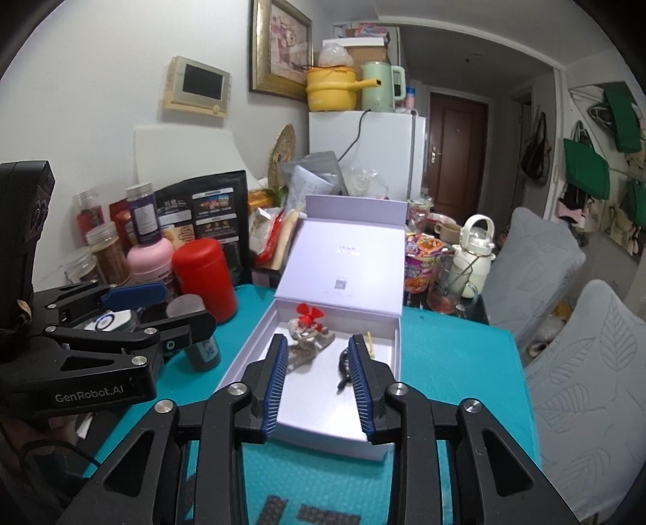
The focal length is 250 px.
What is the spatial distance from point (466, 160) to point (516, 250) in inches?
124.69

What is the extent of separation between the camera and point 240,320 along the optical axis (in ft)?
1.550

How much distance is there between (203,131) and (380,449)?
783mm

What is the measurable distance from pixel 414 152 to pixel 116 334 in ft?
3.538

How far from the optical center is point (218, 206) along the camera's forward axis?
0.468 m

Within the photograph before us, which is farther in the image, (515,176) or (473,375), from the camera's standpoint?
(515,176)

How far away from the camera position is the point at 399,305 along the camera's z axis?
1.313ft

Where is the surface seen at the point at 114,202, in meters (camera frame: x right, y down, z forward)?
(-0.424, -0.152, 0.374)

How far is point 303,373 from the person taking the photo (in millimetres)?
364

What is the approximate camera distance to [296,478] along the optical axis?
0.223 metres

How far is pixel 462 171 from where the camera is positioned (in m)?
3.042

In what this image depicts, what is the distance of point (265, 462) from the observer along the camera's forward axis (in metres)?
0.240

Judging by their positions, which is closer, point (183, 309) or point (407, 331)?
point (183, 309)

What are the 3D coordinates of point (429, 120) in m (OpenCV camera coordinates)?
(1.652, -2.281, 2.885)

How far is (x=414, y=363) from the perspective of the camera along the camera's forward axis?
0.372 meters

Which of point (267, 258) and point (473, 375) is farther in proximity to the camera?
point (267, 258)

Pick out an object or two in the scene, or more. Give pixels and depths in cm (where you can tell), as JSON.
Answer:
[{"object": "open lilac box", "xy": [343, 441], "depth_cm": 22.7}, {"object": "red canister", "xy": [204, 277], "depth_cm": 40.4}, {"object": "noodle cup", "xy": [420, 263], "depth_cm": 50.4}, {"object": "red fan-shaped clip", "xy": [309, 313], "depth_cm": 38.9}, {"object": "black hair clip", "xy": [343, 366]}]

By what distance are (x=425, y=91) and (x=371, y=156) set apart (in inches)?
116.49
